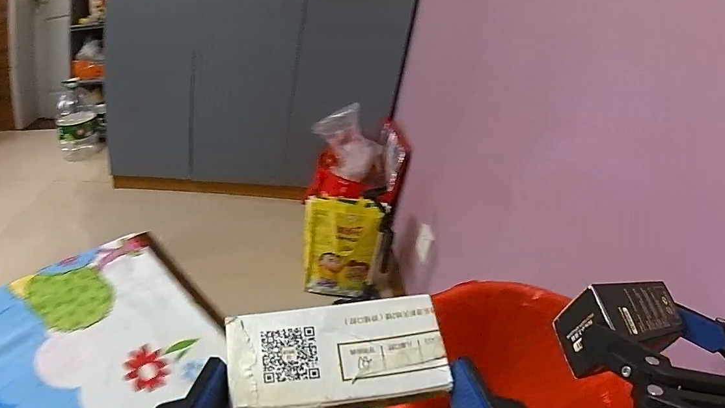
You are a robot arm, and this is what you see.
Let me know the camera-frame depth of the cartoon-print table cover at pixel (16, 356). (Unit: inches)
I'd say 9.7 in.
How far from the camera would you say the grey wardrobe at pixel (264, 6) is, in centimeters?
About 122.6 cm.
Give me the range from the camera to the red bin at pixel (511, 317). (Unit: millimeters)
That's 376 mm.
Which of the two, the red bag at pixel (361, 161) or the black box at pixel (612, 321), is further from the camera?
That would be the red bag.
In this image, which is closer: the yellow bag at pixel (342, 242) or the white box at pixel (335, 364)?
The white box, it seems.
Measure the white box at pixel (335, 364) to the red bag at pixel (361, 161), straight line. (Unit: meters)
The distance is about 1.429 m.
